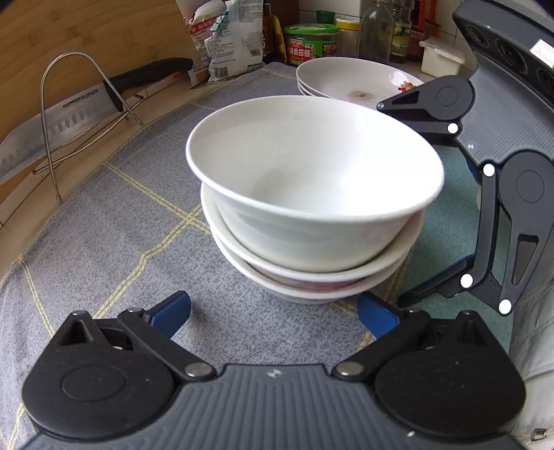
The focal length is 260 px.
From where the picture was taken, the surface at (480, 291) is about 4.0 in away.
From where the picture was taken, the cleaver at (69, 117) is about 7.9 in away.
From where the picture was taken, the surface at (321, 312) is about 6.0 in away.
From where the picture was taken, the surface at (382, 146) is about 5.0 in away.
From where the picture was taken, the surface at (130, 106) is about 10.2 in away.
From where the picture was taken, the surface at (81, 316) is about 3.0 in away.
